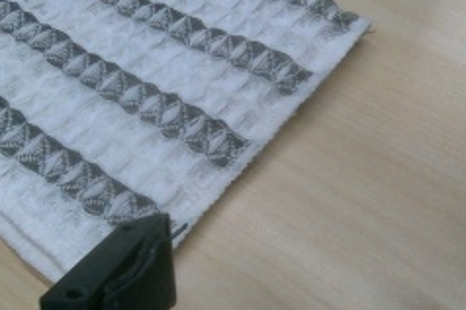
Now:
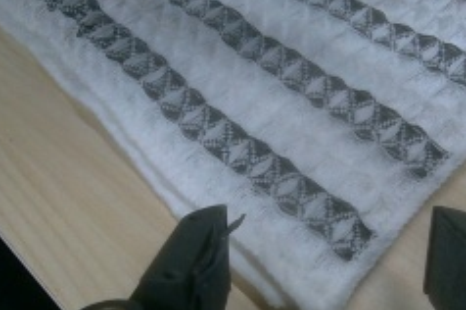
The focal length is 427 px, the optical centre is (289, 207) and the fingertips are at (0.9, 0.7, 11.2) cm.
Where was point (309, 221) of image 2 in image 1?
[113, 219]
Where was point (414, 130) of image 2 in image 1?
[217, 124]
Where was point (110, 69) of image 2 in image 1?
out of view
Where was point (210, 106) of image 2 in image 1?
[30, 124]
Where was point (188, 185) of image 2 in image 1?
[3, 199]
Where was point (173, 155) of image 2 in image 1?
out of view
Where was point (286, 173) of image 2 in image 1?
[96, 177]
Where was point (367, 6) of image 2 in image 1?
[185, 16]
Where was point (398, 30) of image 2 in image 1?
[213, 34]
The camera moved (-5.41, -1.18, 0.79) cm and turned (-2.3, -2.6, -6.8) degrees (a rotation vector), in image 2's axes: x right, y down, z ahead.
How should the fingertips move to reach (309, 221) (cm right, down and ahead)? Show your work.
Same point in image 1: (113, 219)
Lens distortion: small
Without the rotation = (113, 219) rotated by (2.3, 2.6, 6.8) degrees = (136, 182)
Disparity in x = 136 − 309 = -173 px
Pixels from centre = 136 − 289 = -153 px
Depth = (focal length × move right − pixels from centre × move ahead) ÷ disparity = (427 × (-5.41) − (-153) × 0.79) ÷ (-173) = (-2310.07 − (-120.87)) ÷ (-173) = -2189.2 ÷ (-173) = 12.7 cm
Right of the camera = (x − centre x) × depth ÷ focal length = (309 − 289) × 12.7 ÷ 427 = 0.6 cm
Down from the camera = (y − centre y) × depth ÷ focal length = (221 − 207) × 12.7 ÷ 427 = 0.4 cm
Offset = (right, down, depth) − fingertips = (0.6, 0.4, 12.7) − (0.9, 0.7, 11.2) = (-0.3, -0.3, 1.5) cm
Between the fingers? maybe
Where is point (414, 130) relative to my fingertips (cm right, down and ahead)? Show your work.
Same point in image 1: (217, 124)
Lens distortion: small
Without the rotation = (217, 124) rotated by (2.3, 2.6, 6.8) degrees = (248, 100)
Disparity in x = 248 − 414 = -166 px
Pixels from centre = 248 − 289 = -41 px
Depth = (focal length × move right − pixels from centre × move ahead) ÷ disparity = (427 × (-5.41) − (-41) × 0.79) ÷ (-166) = (-2310.07 − (-32.39)) ÷ (-166) = -2277.68 ÷ (-166) = 13.7 cm
Right of the camera = (x − centre x) × depth ÷ focal length = (414 − 289) × 13.7 ÷ 427 = 4.0 cm
Down from the camera = (y − centre y) × depth ÷ focal length = (130 − 207) × 13.7 ÷ 427 = -2.5 cm
Offset = (right, down, depth) − fingertips = (4.0, -2.5, 13.7) − (0.9, 0.7, 11.2) = (3.1, -3.2, 2.5) cm
Between the fingers? no
